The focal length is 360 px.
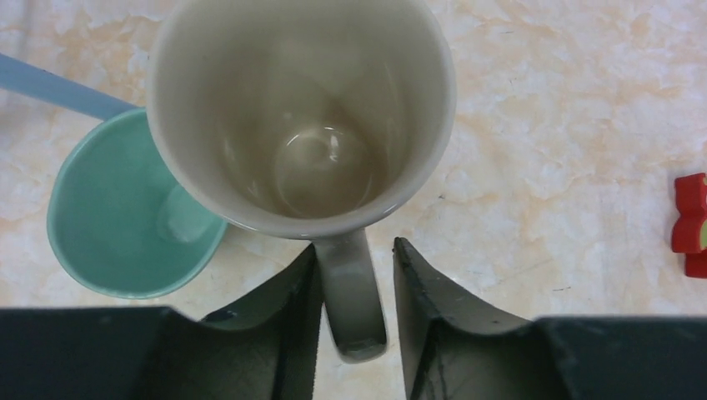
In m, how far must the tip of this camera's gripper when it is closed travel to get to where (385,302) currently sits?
0.098

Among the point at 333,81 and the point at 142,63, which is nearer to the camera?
the point at 333,81

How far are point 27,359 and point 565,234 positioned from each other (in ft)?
0.896

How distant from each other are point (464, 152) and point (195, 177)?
190mm

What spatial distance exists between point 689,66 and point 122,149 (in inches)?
15.29

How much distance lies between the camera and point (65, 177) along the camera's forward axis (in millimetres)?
174

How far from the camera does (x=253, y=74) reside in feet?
0.436

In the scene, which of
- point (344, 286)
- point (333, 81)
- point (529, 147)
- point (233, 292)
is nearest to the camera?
point (344, 286)

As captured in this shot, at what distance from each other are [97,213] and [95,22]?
153mm

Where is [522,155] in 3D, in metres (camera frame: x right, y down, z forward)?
(0.114, -0.031, 0.251)

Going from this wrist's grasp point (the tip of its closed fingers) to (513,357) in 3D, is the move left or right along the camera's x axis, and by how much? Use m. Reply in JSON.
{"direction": "right", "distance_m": 0.018}

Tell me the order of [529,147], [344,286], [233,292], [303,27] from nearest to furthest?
1. [344,286]
2. [303,27]
3. [233,292]
4. [529,147]

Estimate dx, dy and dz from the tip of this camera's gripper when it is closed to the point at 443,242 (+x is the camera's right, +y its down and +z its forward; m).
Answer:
(0.056, 0.009, 0.090)

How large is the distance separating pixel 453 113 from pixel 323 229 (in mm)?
50

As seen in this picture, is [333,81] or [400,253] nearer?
[400,253]

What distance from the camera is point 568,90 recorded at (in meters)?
0.260

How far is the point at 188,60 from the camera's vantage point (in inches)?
4.36

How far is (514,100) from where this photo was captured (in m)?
0.257

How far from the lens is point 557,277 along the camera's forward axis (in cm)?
24.0

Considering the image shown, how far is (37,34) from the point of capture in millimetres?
246

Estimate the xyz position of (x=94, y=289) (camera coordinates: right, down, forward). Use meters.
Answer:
(-0.125, 0.042, 0.168)

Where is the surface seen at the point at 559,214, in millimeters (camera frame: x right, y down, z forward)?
(137, 10, 246)

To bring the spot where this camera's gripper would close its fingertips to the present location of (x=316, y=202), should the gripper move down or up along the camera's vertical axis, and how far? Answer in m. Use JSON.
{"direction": "up", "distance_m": 0.018}

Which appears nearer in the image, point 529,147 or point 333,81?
point 333,81

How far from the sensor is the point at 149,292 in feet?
0.553

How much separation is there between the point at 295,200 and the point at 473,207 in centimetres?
13.2

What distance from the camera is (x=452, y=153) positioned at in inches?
9.79
